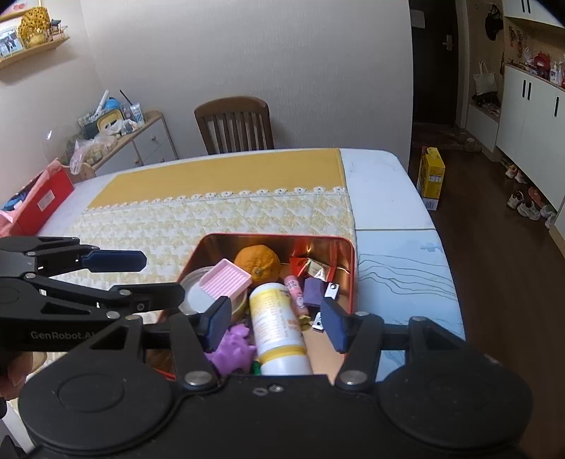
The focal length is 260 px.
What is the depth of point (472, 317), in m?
0.92
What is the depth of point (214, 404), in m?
0.05
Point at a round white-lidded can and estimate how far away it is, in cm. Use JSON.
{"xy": [279, 341], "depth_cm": 21.5}
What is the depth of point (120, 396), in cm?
4.3
